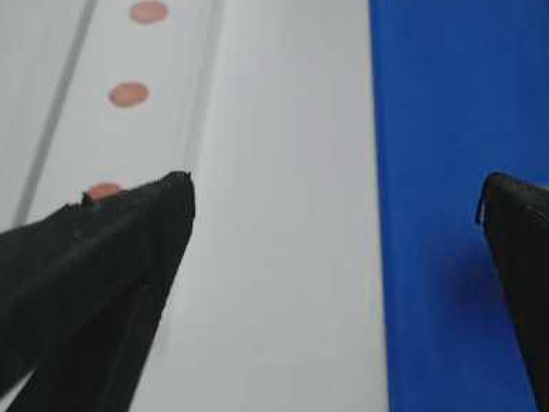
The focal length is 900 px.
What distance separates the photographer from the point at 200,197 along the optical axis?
392mm

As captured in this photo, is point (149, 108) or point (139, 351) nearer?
point (139, 351)

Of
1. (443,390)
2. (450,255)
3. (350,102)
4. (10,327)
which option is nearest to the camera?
(10,327)

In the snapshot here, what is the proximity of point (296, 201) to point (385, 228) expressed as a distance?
4.0 cm

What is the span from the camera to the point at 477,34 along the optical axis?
1.517 ft

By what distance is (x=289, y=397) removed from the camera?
0.326 meters

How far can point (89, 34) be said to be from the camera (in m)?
0.440

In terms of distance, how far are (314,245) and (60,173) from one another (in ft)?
0.361

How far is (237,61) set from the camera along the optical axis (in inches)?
17.80

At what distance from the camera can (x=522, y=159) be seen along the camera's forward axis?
1.318 feet

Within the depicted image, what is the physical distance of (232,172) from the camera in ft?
1.315

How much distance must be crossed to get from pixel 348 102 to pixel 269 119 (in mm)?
39

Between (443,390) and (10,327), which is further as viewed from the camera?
(443,390)

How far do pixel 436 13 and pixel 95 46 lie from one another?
0.589 ft

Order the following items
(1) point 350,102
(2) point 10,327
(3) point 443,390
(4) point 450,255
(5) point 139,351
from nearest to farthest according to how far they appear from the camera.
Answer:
1. (2) point 10,327
2. (5) point 139,351
3. (3) point 443,390
4. (4) point 450,255
5. (1) point 350,102

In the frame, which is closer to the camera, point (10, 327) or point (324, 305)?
point (10, 327)

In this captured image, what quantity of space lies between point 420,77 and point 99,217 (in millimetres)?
330

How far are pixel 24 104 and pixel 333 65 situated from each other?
5.94 inches

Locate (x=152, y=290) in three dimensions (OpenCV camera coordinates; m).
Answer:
(-0.020, 0.014, 0.148)

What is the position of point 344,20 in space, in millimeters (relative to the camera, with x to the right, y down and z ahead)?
(37, -98, 469)

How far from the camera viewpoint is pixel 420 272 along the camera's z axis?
36.3 centimetres

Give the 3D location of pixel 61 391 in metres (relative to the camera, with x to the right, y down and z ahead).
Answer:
(-0.031, 0.027, 0.134)

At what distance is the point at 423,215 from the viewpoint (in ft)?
1.256
